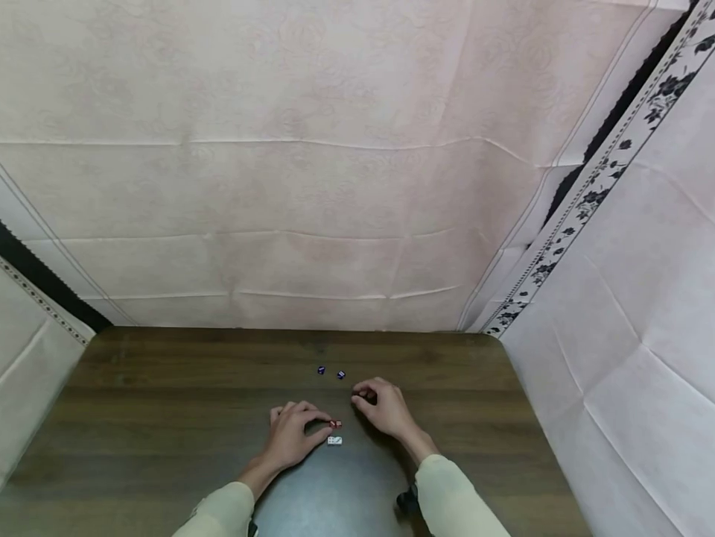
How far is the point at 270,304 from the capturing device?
78.2cm

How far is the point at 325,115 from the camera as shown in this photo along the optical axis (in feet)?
1.52

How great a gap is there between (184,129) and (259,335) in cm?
56.4

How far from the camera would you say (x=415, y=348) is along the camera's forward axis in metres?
0.88

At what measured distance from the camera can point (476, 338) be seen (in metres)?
0.93

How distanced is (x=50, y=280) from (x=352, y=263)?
587mm

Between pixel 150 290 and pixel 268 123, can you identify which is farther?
pixel 150 290

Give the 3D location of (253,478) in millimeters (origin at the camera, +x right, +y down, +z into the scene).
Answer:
(-162, 362, 539)

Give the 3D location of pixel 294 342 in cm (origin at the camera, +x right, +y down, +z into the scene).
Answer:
(-15.7, 20.2, 86.4)

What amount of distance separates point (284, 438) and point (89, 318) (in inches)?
21.95

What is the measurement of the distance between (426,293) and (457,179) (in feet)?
0.99

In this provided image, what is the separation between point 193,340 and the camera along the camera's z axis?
0.82 m

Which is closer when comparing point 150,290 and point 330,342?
point 150,290

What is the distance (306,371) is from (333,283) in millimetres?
245

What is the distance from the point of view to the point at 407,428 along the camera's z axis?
0.62 m

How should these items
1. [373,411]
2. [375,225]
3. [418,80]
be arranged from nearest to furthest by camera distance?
[418,80], [375,225], [373,411]

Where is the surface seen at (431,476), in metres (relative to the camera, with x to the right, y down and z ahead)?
(0.111, 0.349, 0.545)

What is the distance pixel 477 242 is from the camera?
2.296 feet

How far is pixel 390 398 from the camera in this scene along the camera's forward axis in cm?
66.4

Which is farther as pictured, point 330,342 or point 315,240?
point 330,342

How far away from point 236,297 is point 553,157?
63.7 cm

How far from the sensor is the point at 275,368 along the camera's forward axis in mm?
793

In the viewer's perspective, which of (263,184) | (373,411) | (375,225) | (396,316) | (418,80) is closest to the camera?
(418,80)
